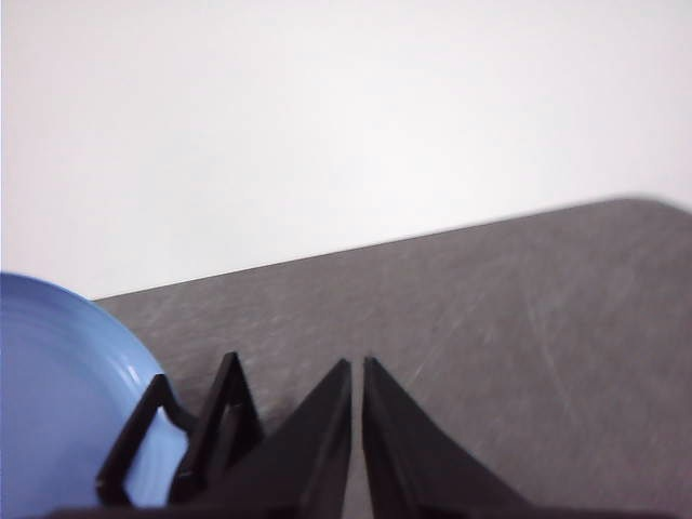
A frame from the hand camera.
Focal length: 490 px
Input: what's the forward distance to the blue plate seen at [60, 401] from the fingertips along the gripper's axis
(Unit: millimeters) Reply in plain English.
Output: Counting only the direction the gripper points, the blue plate seen at [60, 401] is ahead of the jaw tips by 161 millimeters.
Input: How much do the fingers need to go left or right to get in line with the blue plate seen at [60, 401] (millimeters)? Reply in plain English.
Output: The left/right gap between the gripper fingers and the blue plate seen at [60, 401] measures 194 millimeters to the left.
